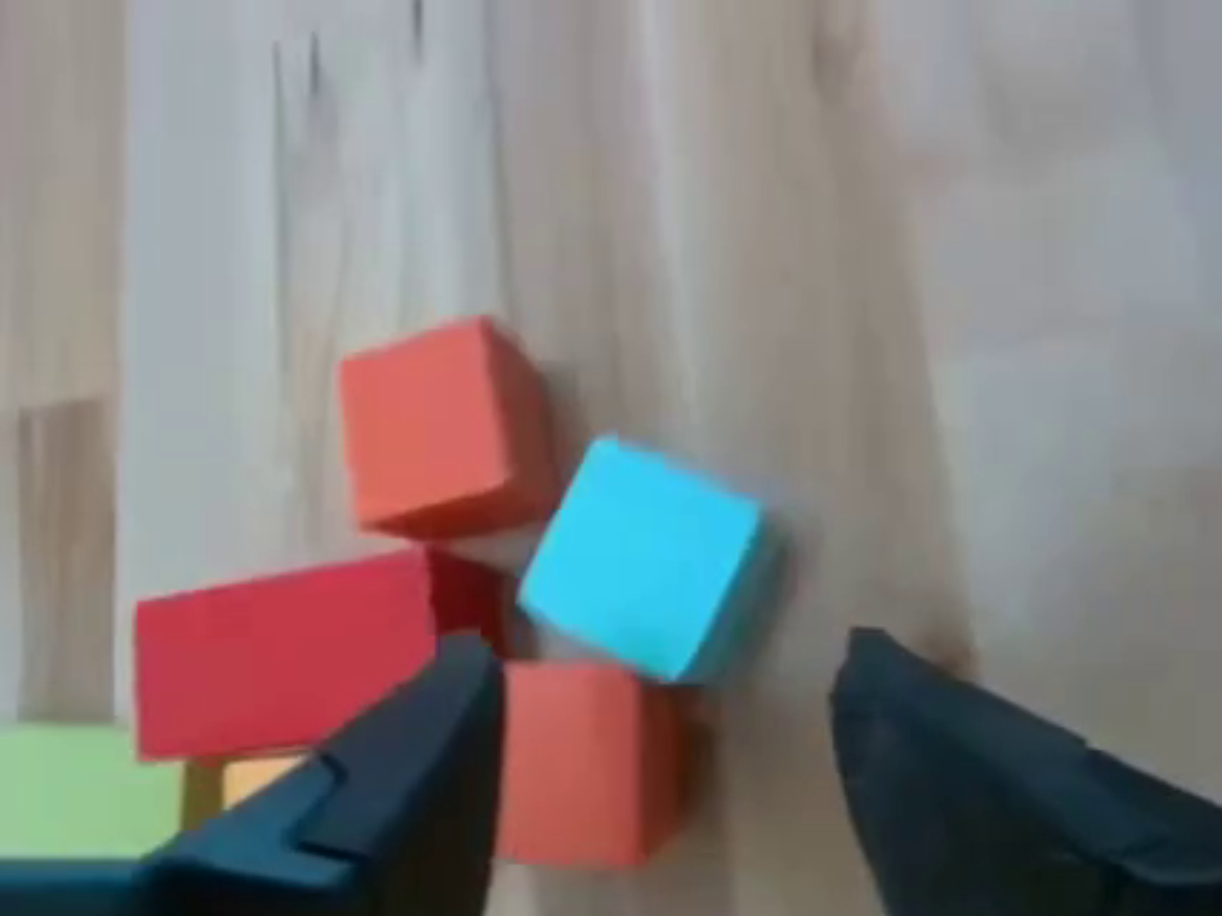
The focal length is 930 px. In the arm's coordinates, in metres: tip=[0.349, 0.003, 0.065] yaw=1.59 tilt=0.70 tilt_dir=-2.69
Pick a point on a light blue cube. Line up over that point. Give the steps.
Light blue cube: at (651, 568)
Where the gripper would land: (748, 711)
Offset right in the image ≈ -0.011 m
Offset up in the image ≈ 0.022 m
Image right, in the arm's axes = (cos(yaw), sin(yaw)) = (cos(1.59), sin(1.59)) = (-0.019, 1.000)
Image up, in the arm's axes = (-sin(yaw), cos(yaw)) = (-1.000, -0.019)
Move = offset right · image right + offset up · image up = -0.011 · (-0.019, 1.000) + 0.022 · (-1.000, -0.019) = (-0.022, -0.011) m
Target = tip + move = (0.349, 0.003) + (-0.022, -0.011) = (0.327, -0.008) m
Distance to move = √((-0.022)² + (-0.011)²) = 0.025 m
Lined up before moving (within 0.02 m)? 0.025 ≥ 0.02, so no
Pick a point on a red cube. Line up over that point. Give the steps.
Red cube: at (270, 654)
Where the gripper would land: (748, 711)
Offset right in the image ≈ -0.078 m
Offset up in the image ≈ 0.009 m
Image right, in the arm's axes = (cos(yaw), sin(yaw)) = (cos(1.59), sin(1.59)) = (-0.019, 1.000)
Image up, in the arm's axes = (-sin(yaw), cos(yaw)) = (-1.000, -0.019)
Move = offset right · image right + offset up · image up = -0.078 · (-0.019, 1.000) + 0.009 · (-1.000, -0.019) = (-0.008, -0.078) m
Target = tip + move = (0.349, 0.003) + (-0.008, -0.078) = (0.341, -0.075) m
Distance to move = √((-0.008)² + (-0.078)²) = 0.078 m
Lined up before moving (within 0.02 m)? 0.078 ≥ 0.02, so no
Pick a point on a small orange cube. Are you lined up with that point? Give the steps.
Small orange cube: at (447, 436)
Where the gripper would land: (748, 711)
Offset right in the image ≈ -0.044 m
Offset up in the image ≈ 0.046 m
Image right, in the arm's axes = (cos(yaw), sin(yaw)) = (cos(1.59), sin(1.59)) = (-0.019, 1.000)
Image up, in the arm's axes = (-sin(yaw), cos(yaw)) = (-1.000, -0.019)
Move = offset right · image right + offset up · image up = -0.044 · (-0.019, 1.000) + 0.046 · (-1.000, -0.019) = (-0.045, -0.045) m
Target = tip + move = (0.349, 0.003) + (-0.045, -0.045) = (0.304, -0.042) m
Distance to move = √((-0.045)² + (-0.045)²) = 0.064 m
Lined up (within 0.02 m)? 0.064 ≥ 0.02, so no
